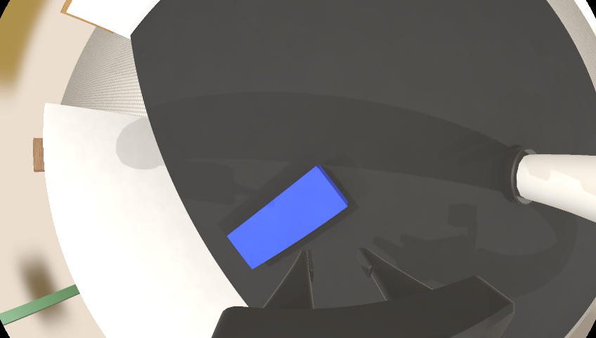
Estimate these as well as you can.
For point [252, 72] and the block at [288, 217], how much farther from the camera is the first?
1.5 inches
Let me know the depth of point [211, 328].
19.7 inches
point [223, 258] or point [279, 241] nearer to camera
point [279, 241]
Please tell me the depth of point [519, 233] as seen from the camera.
7.6 inches
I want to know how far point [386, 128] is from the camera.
9.8 inches
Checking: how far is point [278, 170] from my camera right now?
11.2 inches
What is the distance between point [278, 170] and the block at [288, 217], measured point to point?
2.7 inches
